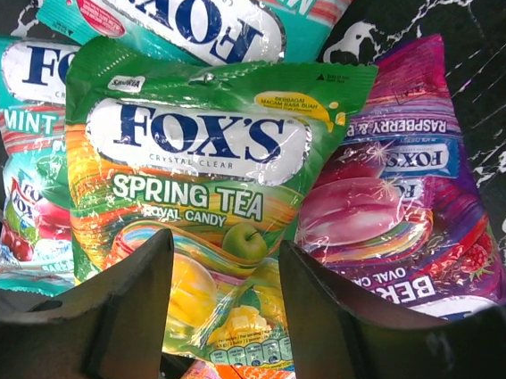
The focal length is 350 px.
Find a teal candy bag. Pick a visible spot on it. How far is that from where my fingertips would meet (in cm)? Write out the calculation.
Where the fingertips would meet: at (222, 246), depth ≈ 14.9 cm
Teal candy bag: at (211, 23), depth ≈ 15.7 cm
Ahead = object depth - fingertip depth = 15.7 - 14.9 = 0.8 cm
Right of the fingertips ≈ -0.5 cm
Down from the fingertips ≈ -9.9 cm
Total distance = √(ahead² + right² + down²) = √(0.8² + (-0.5)² + (-9.9)²) = 9.9 cm
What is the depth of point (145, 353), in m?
0.106
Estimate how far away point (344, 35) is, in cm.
17.7
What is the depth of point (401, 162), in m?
0.156
